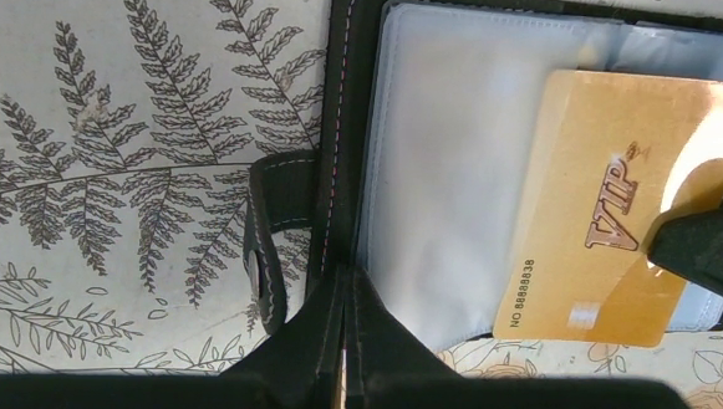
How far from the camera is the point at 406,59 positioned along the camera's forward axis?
4.96 inches

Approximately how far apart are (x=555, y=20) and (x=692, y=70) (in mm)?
46

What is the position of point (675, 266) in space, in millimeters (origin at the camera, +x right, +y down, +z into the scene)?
(89, 18, 152)

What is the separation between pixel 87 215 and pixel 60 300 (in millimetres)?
26

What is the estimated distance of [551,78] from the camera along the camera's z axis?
13.7cm

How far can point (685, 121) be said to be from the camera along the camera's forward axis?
14.1 centimetres

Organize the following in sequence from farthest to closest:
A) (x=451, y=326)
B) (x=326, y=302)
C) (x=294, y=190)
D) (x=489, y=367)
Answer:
(x=489, y=367) > (x=451, y=326) > (x=294, y=190) > (x=326, y=302)

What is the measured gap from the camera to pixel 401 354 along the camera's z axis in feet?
0.28

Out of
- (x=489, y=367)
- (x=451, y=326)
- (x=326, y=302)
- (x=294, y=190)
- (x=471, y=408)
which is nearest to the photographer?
(x=471, y=408)

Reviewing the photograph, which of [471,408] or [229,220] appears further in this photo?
[229,220]

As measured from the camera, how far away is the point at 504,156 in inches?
5.63

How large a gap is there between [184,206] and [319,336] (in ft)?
0.20

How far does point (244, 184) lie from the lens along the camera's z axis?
136 mm

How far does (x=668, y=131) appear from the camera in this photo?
5.59 inches

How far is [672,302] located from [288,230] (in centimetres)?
12.1

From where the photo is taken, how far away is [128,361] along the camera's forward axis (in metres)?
0.15

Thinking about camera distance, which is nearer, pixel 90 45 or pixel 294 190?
pixel 90 45

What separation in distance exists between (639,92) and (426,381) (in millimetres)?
130

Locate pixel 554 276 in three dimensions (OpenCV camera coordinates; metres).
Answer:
(0.058, 0.022, 0.161)

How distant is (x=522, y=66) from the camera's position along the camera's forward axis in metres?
0.13

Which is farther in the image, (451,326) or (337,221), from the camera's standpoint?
(451,326)

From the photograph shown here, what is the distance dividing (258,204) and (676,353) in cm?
18.1

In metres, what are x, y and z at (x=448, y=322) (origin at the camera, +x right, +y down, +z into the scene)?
(0.026, 0.036, 0.162)
